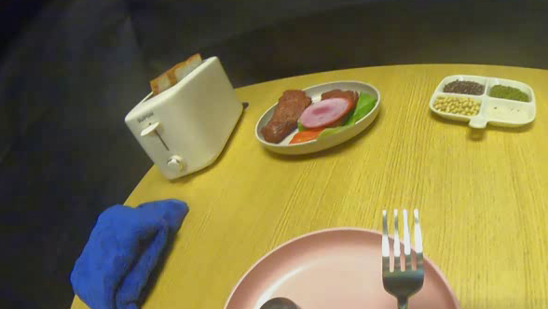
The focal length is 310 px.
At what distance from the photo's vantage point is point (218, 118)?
55.9 cm

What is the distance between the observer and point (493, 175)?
272mm

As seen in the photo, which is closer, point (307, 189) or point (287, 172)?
point (307, 189)

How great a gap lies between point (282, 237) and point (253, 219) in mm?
57

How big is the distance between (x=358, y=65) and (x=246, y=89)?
12.57 inches

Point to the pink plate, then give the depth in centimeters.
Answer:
[335,292], 22.6 centimeters

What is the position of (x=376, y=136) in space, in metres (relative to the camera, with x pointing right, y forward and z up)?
(0.143, 0.419, 0.031)

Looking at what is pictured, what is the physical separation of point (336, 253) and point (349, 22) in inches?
23.94

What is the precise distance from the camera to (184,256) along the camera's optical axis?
366 millimetres

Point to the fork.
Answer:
(402, 260)

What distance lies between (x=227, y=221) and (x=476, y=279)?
0.981ft

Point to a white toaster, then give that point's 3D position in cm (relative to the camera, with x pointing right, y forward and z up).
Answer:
(184, 115), at (-14.6, 47.5, 7.6)

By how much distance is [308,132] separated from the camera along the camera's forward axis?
462 mm

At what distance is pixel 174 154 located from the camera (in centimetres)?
50.3

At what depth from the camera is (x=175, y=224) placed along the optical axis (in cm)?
41.0

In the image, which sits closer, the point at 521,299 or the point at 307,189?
the point at 521,299

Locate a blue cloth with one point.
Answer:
[124,255]

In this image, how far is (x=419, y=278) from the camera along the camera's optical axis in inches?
5.03

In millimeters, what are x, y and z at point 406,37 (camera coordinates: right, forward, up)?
(256, 605, 316)

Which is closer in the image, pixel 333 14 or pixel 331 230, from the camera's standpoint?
pixel 331 230

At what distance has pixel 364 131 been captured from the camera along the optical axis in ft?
1.449
